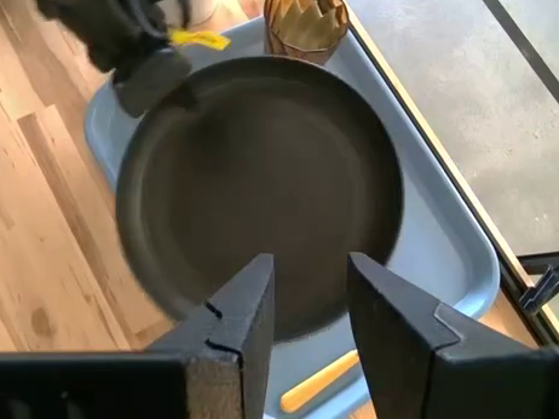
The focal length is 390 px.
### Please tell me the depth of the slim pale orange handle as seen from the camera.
~41.5 centimetres

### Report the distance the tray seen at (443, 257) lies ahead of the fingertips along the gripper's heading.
~33.2 centimetres

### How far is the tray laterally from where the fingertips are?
Right by 19.3 centimetres

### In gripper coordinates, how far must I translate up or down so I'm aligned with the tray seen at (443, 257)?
Down by 17.7 centimetres

